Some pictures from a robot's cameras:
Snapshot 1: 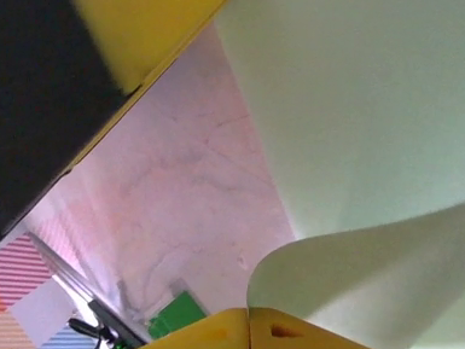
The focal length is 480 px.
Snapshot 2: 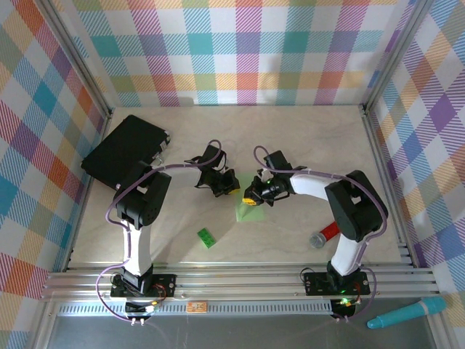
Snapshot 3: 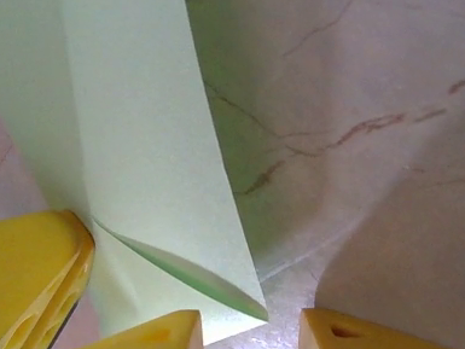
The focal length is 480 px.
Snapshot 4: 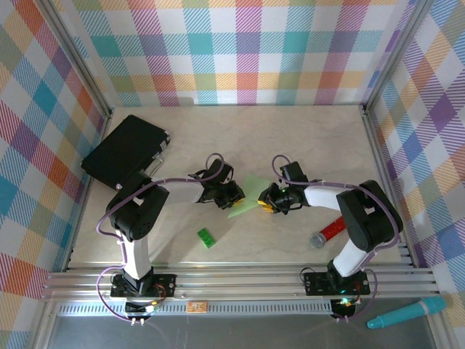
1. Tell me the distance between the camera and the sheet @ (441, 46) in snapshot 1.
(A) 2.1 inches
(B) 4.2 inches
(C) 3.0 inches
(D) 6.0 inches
C
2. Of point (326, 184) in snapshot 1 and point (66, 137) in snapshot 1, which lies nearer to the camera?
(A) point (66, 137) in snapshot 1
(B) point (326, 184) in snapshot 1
A
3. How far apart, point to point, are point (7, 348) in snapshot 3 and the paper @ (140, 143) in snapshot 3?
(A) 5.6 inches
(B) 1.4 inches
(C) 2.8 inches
C
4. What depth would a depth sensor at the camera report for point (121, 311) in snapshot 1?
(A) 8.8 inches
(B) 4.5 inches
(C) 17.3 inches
C
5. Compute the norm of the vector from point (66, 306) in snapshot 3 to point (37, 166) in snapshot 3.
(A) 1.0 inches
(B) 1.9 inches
B
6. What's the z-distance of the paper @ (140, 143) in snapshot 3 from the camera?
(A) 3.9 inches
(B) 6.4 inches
A
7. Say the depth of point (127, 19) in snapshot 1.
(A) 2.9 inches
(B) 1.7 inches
A
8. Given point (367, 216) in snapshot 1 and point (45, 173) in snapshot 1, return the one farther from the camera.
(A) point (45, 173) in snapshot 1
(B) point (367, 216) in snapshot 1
B
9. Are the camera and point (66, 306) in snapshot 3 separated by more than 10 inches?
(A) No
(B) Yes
A
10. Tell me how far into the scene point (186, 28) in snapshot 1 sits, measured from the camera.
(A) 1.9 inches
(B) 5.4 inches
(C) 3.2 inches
C
